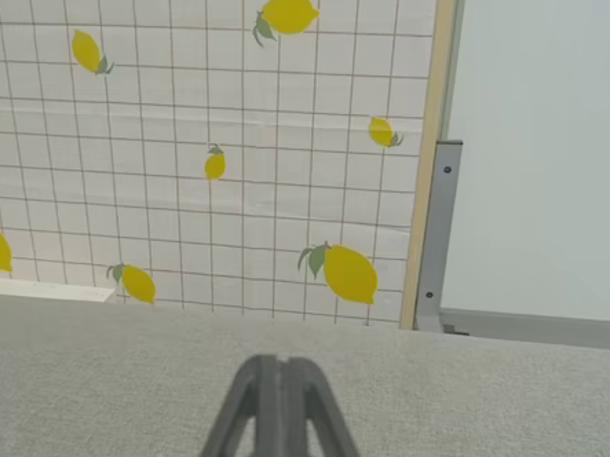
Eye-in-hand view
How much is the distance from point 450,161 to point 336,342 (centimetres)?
62.3 cm.
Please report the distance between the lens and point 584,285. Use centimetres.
115.4 cm.
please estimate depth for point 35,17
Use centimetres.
95.6 cm.
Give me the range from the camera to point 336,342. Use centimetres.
48.2 cm.
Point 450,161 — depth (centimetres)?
104.8 cm.
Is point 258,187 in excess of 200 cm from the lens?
No.
